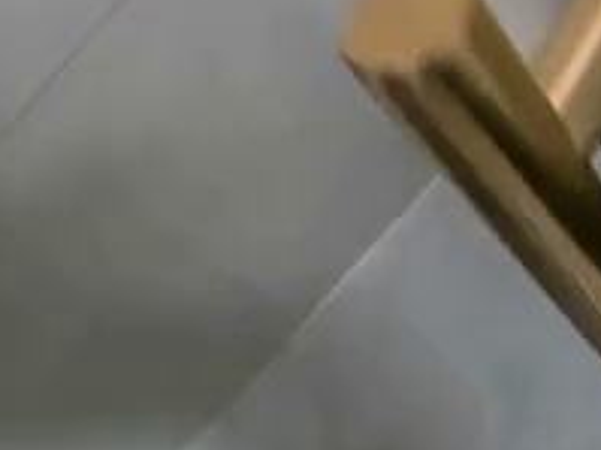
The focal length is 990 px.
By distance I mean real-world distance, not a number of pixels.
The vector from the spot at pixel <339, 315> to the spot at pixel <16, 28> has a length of 44.4 centimeters.
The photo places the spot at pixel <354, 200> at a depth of 87.1 centimeters.
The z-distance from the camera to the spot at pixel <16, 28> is 61.9 centimeters.
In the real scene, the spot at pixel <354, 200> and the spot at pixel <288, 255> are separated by 7.5 centimeters, point to point.
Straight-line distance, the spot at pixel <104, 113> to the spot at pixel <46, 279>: 15.4 centimeters.
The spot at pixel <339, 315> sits 94.1 centimeters from the camera.
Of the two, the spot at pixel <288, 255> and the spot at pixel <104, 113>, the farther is the spot at pixel <288, 255>.
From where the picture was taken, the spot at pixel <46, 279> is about 76.2 centimeters away.
